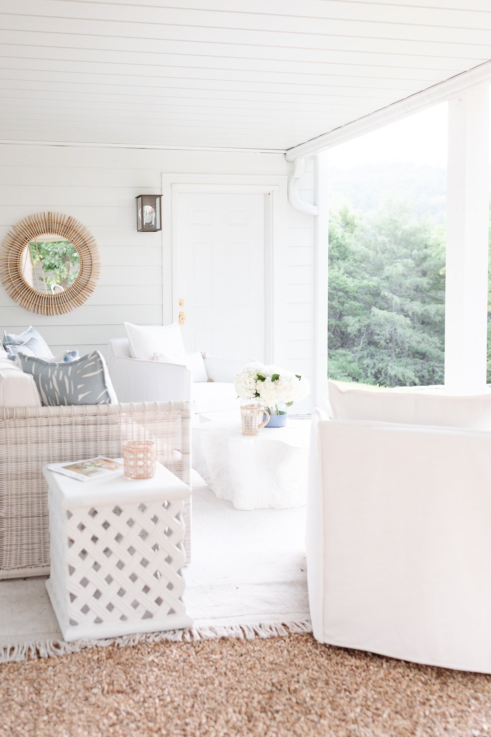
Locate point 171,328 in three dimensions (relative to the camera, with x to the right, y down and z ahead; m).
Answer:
(-0.61, -0.32, 5.48)

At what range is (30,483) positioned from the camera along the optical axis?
2.61m

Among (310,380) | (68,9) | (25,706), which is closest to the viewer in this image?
(25,706)

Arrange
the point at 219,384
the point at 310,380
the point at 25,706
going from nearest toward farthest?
the point at 25,706 → the point at 219,384 → the point at 310,380

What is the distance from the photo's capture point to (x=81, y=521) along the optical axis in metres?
2.15

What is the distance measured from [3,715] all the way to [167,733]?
442mm

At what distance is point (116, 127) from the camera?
527cm

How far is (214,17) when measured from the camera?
123 inches

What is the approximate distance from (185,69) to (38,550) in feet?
9.16

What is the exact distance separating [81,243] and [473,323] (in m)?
3.48

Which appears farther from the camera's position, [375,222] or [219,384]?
[375,222]

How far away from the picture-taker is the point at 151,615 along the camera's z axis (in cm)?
223

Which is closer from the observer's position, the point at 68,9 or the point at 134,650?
the point at 134,650

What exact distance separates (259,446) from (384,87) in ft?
8.06

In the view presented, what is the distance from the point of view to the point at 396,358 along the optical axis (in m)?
12.0

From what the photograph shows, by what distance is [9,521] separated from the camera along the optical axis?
8.49ft

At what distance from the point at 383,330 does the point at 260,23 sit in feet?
30.4

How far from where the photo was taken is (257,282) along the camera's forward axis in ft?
21.3

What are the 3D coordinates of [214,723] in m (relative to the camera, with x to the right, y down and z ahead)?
(-0.08, 0.91, 1.72)

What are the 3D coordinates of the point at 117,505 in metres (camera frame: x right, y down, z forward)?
(-0.42, 0.45, 2.17)

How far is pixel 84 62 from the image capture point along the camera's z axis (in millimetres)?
3760

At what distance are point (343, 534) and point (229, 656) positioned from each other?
0.52 m

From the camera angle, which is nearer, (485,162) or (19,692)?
(19,692)
